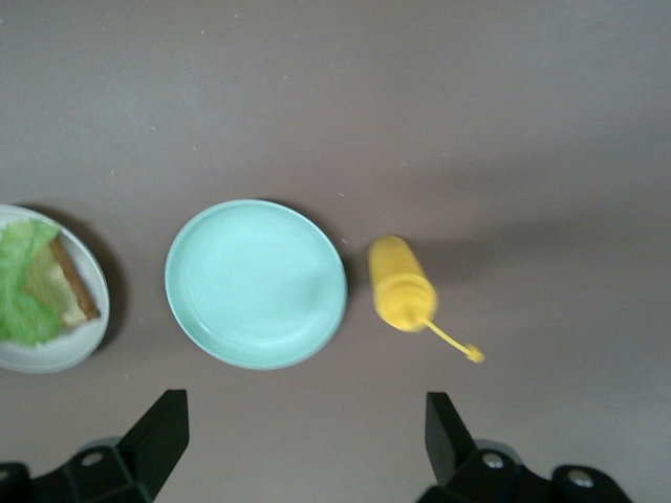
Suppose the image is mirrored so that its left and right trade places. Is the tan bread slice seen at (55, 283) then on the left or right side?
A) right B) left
A
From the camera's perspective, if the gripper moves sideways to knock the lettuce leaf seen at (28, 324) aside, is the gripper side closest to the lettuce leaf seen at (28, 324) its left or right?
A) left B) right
A
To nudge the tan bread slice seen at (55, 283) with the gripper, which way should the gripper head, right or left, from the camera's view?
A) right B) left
B
